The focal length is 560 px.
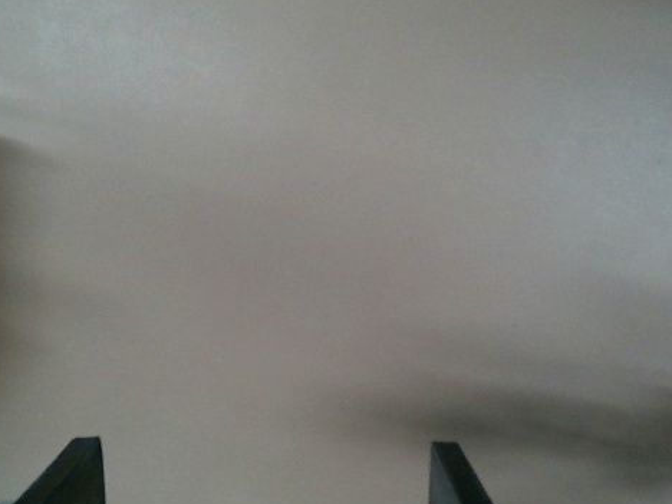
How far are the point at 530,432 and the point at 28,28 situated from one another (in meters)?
0.615

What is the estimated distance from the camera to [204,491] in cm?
56.7

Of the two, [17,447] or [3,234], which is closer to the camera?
[3,234]

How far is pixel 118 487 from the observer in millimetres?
567

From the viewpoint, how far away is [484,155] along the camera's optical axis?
20.20 inches

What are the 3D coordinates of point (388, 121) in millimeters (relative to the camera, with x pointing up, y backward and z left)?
(119, -508, -47)

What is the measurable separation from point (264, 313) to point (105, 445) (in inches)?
8.68

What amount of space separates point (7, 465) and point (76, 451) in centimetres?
54.2

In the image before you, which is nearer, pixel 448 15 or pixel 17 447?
pixel 448 15

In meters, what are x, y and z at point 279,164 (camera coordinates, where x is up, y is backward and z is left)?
(0.081, -0.514, 0.053)

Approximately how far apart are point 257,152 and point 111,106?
143mm

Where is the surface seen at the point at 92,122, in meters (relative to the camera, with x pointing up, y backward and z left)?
(0.121, -0.507, 0.228)

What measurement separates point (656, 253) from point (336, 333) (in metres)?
0.308

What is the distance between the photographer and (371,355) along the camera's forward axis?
1.782 ft

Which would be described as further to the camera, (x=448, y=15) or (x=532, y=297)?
(x=532, y=297)

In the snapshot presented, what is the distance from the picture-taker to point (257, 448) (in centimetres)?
55.9

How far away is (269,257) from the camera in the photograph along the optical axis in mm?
528

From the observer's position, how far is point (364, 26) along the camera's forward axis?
49.5 centimetres

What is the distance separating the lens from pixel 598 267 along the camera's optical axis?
1.739 feet

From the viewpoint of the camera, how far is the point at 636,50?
499 mm

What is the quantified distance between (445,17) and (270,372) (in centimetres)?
36.7
